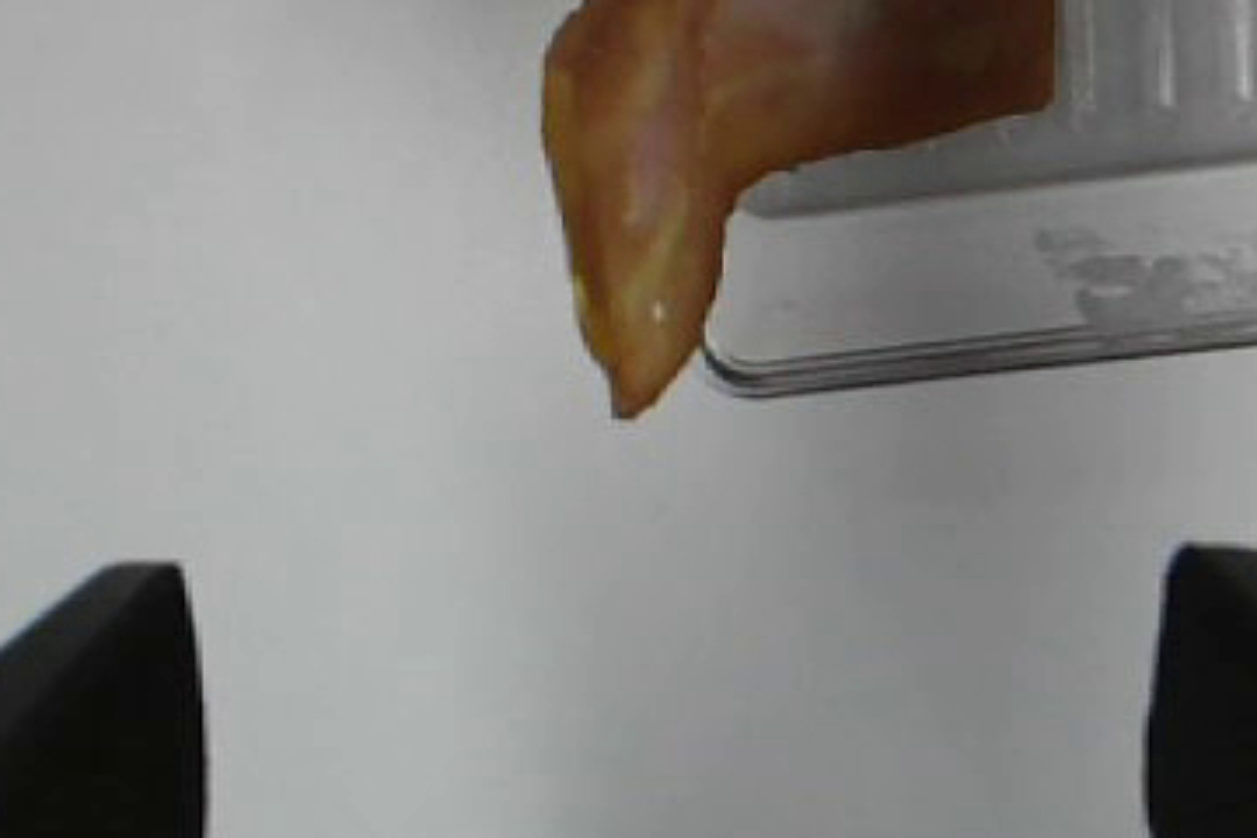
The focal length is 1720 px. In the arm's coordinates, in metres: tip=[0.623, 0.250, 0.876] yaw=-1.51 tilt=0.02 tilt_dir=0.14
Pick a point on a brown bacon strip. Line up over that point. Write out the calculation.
Brown bacon strip: at (783, 75)
Spot straight below the gripper: (662, 325)
Error right in the image ≈ 0.018 m
Error up in the image ≈ 0.009 m
Image right, in the arm's axes = (cos(yaw), sin(yaw)) = (cos(-1.51), sin(-1.51)) = (0.061, -0.998)
Image up, in the arm's axes = (-sin(yaw), cos(yaw)) = (0.998, 0.061)
Move = error right × image right + error up × image up = 0.018 × (0.061, -0.998) + 0.009 × (0.998, 0.061) = (0.010, -0.017) m
New position = tip + move = (0.623, 0.250) + (0.010, -0.017) = (0.633, 0.233) m
Distance to move = √(0.010² + (-0.017)²) = 0.01972 m
Lined up before the move (within 0.02 m)? 0.01972 < 0.02, so yes
